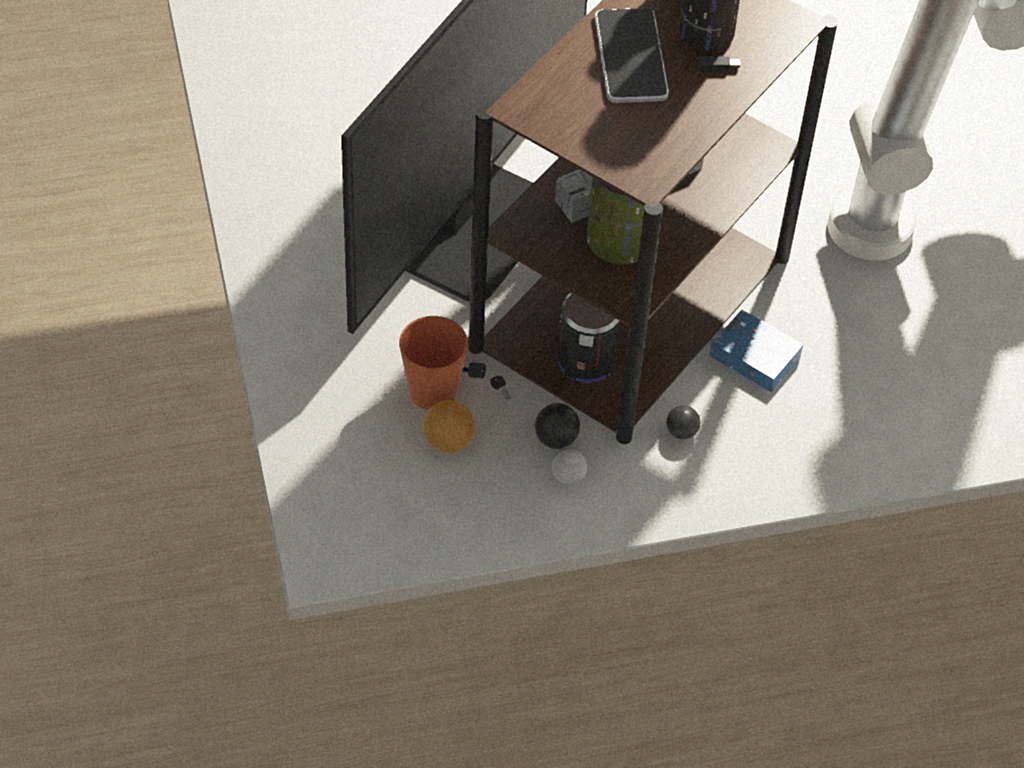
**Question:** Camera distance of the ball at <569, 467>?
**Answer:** 9.2 ft

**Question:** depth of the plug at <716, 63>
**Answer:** 8.7 ft

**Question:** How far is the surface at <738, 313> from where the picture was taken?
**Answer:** 9.7 ft

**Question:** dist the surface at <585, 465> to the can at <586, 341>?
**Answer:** 0.5 ft

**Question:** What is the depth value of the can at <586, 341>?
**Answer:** 9.3 ft

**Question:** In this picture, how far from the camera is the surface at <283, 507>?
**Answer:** 9.2 ft

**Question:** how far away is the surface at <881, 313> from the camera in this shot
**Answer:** 9.9 ft

